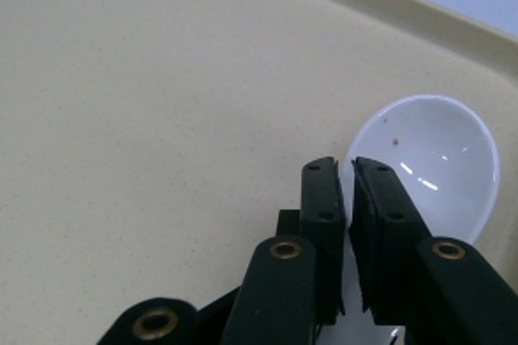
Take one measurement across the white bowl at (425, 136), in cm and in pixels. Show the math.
True size ≈ 4.3 cm
Opposite edges: (350, 150), (499, 176)
Size in pixels = √((499 - 350)² + (176 - 150)²) = 151 px
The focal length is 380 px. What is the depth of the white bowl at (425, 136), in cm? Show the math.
Depth = focal length × true size / size in pixels = 380 × 4.3 / 151 = 10.8 cm
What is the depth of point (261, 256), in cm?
7.0
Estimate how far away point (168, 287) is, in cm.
11.0
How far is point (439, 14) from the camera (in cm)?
15.2
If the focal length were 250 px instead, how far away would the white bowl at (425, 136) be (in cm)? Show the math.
Depth = focal length × true size / size in pixels = 250 × 4.3 / 151 = 7.1 cm
